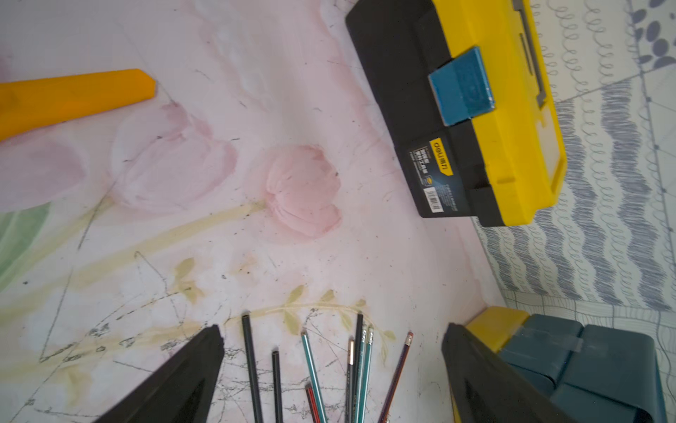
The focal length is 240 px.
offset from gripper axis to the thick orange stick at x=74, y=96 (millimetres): left 187 and up 77
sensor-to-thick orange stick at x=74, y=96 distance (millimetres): 171
